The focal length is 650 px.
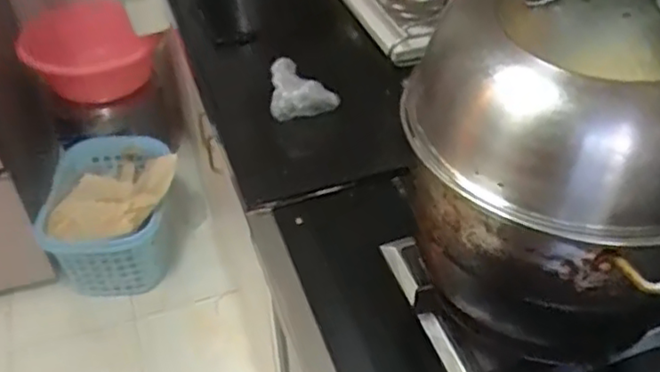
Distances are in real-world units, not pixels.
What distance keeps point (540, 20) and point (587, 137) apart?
114 millimetres

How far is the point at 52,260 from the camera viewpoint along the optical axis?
5.393ft

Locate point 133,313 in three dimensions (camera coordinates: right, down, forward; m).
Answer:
(-0.523, 0.340, 1.720)

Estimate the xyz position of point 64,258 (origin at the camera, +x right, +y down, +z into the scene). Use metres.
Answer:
(-0.673, 0.184, 1.638)

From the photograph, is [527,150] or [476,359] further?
[476,359]

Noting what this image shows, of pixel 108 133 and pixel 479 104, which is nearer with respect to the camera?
pixel 479 104

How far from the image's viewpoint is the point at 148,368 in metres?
1.776

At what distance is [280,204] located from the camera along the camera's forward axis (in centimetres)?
82.8

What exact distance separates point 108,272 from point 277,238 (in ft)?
3.183

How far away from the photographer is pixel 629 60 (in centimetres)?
56.3

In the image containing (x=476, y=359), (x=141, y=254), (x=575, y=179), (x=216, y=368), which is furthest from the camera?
(x=216, y=368)

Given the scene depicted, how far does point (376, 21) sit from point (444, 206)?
691 millimetres

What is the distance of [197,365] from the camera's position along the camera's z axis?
1.759m

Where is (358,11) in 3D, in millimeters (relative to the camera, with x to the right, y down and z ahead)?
(50, -301, 1112)

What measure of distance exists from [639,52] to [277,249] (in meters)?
0.500

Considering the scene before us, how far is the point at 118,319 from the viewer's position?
172.2 centimetres

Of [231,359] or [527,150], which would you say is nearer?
[527,150]

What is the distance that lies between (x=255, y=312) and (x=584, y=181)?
126.8 centimetres

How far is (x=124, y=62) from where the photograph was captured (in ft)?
5.360

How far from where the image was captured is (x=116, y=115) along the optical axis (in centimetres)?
185.4

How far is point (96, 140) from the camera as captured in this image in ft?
6.357

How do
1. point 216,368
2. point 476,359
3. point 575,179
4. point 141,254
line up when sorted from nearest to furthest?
1. point 575,179
2. point 476,359
3. point 141,254
4. point 216,368

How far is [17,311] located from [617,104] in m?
1.689
